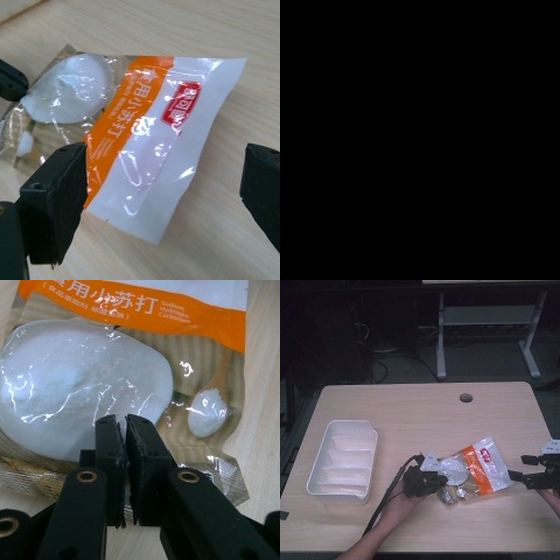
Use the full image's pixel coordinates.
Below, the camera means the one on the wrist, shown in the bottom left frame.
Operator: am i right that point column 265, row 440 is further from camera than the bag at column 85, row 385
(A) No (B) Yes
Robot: (B)
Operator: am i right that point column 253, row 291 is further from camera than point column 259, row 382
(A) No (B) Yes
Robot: (B)
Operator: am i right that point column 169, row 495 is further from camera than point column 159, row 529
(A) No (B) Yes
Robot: (A)
